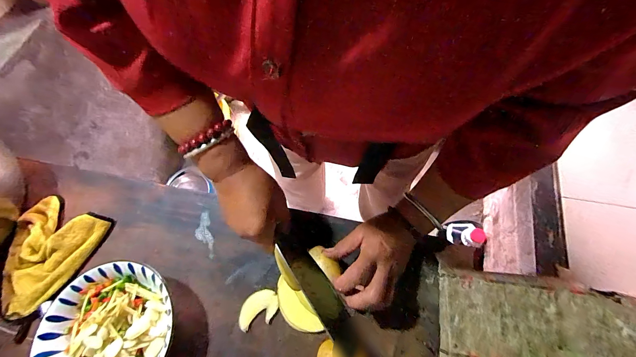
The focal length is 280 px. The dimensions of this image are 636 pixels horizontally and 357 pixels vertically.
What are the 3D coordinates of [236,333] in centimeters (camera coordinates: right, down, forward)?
(-11.3, 21.7, 38.8)

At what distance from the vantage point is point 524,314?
13.08 inches

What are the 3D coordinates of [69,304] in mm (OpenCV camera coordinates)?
(-335, 169, 374)

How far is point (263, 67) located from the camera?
16.6 centimetres

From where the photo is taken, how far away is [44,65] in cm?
76.9

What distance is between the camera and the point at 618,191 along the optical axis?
42.1 centimetres

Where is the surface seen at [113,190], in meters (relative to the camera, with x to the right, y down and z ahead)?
(-0.364, 0.022, 0.496)

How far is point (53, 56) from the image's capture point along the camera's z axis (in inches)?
30.96

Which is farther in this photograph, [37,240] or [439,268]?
[37,240]

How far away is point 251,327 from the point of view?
1.282 ft

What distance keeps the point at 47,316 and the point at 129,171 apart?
839 mm

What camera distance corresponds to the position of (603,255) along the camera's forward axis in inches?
14.52

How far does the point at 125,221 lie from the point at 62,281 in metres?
0.115

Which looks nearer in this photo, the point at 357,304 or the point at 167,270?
the point at 357,304

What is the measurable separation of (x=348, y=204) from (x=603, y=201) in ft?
2.842

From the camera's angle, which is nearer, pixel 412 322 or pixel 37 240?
pixel 412 322

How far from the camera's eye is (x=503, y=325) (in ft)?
1.089

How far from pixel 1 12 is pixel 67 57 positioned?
0.483 feet

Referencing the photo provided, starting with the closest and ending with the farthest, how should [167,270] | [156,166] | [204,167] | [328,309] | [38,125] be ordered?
1. [204,167]
2. [328,309]
3. [167,270]
4. [38,125]
5. [156,166]

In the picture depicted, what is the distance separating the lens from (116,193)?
1.622 feet

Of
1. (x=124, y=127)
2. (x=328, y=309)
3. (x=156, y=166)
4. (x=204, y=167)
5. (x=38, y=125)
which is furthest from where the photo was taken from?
(x=156, y=166)

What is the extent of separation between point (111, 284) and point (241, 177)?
0.864 feet

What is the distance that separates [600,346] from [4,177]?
0.860 meters
